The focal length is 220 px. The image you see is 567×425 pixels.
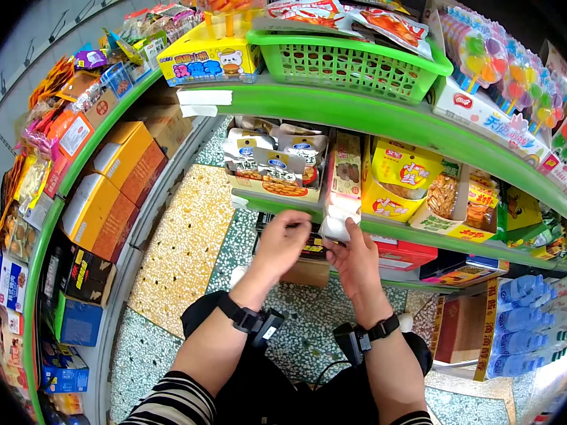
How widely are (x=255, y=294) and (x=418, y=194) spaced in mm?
311

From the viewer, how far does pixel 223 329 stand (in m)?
0.266

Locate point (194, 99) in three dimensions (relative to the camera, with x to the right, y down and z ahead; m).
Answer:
(-0.111, -0.140, 0.227)

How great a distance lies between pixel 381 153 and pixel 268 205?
0.830 feet

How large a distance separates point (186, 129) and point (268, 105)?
91.0cm

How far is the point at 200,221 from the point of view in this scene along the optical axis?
3.148 ft

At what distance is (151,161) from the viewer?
82.3 centimetres

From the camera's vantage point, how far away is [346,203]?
0.375m

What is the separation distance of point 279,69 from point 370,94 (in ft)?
0.308

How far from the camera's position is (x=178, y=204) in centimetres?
99.8

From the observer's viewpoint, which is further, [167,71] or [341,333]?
[341,333]

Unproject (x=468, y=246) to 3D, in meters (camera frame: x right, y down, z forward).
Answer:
(0.461, 0.086, 0.394)

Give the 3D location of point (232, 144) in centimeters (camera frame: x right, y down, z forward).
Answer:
(-9.2, -12.1, 36.9)

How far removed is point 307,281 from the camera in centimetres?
81.1

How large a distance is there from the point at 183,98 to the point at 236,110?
74 millimetres

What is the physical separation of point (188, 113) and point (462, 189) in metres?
0.514

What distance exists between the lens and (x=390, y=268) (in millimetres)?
626

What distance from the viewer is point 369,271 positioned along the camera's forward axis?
29.8cm

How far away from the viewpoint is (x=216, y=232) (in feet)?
3.068
